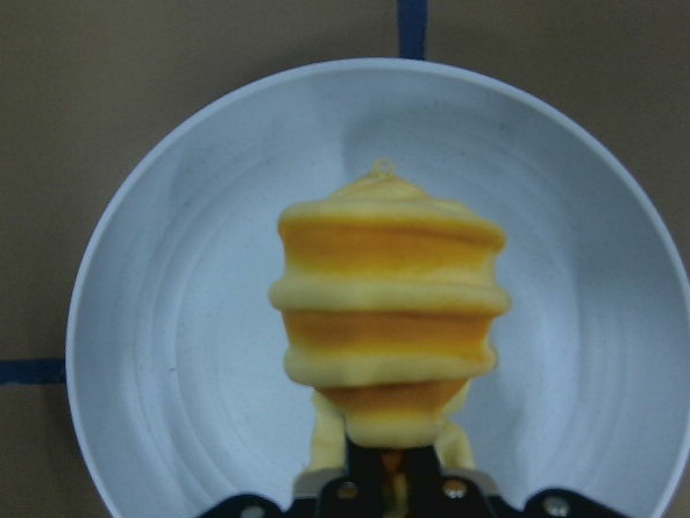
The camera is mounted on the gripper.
Estimate the true distance between the surface at [23, 305] and the surface at [555, 96]. Answer in mm.
206 mm
What's the distance to the surface at [42, 169] from the camera position? Answer in mm.
196 mm
Estimate the real-world distance between the surface at [658, 241] and the surface at [384, 55]. Answer in mm.
103 mm
How far from the camera would you say the surface at [658, 241] is? Answer in mm.
158 mm
